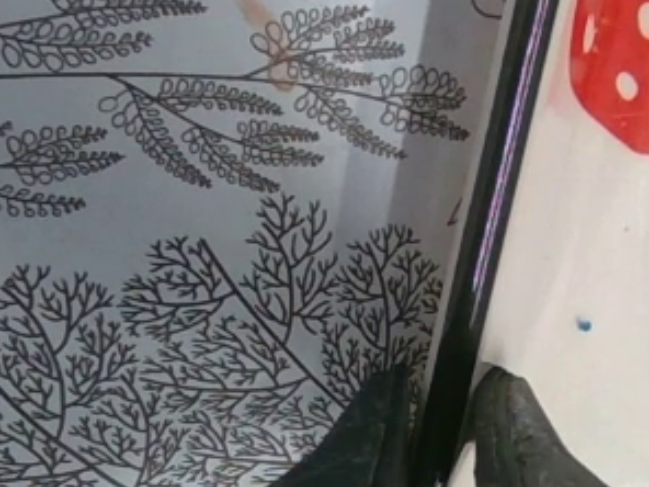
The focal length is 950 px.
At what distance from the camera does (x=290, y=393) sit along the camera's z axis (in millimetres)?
149

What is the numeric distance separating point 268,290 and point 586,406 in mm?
65

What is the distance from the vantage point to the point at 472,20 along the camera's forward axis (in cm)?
13.1

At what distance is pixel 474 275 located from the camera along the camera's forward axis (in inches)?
5.62

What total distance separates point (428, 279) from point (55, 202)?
0.055m

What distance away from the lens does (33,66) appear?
0.118 metres

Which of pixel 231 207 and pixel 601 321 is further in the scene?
pixel 601 321

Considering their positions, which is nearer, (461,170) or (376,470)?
(376,470)

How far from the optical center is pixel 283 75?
0.416 ft

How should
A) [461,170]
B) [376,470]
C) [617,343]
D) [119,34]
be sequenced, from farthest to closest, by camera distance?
[617,343]
[461,170]
[119,34]
[376,470]

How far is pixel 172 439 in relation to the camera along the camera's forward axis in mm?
146

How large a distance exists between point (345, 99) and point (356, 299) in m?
0.031

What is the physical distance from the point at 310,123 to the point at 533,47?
1.31 inches

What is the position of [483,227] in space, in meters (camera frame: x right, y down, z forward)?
(0.024, -0.002, 0.140)

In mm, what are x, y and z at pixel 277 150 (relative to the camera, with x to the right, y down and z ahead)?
(-6, -13, 131)

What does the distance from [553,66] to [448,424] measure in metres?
0.058

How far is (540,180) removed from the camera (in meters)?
0.141

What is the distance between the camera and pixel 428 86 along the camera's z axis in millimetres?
133

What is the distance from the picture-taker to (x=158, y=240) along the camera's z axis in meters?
0.132

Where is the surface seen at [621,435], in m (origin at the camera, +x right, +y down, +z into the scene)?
(0.056, 0.036, 0.171)

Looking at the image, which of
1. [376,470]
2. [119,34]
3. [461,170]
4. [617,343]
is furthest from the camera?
[617,343]

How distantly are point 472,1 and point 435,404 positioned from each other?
0.062m
